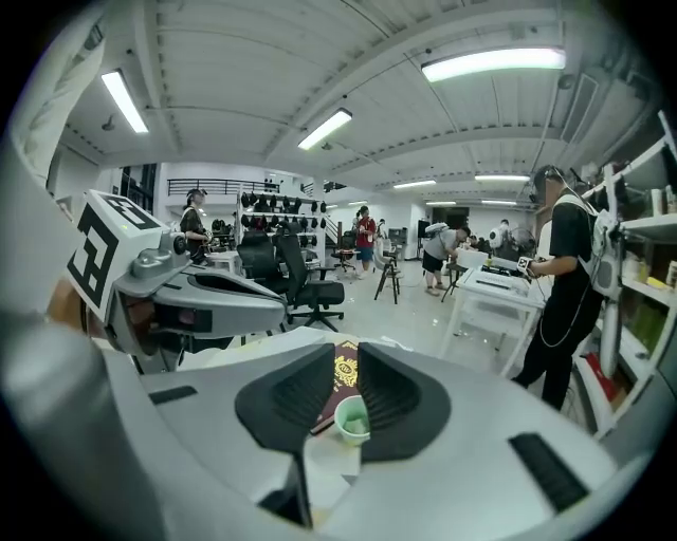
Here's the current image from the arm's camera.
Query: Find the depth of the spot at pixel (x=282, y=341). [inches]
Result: Roughly 18.9 inches.
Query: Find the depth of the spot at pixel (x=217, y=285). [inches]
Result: The depth is 5.3 inches.
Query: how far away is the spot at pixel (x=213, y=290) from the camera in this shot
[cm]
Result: Approximately 11.0 centimetres.
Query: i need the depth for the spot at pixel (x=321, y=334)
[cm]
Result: 53.0 centimetres, roughly.
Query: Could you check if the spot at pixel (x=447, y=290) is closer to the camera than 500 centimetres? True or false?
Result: true
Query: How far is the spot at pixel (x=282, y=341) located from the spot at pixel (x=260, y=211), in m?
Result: About 3.132 metres, straight-line.
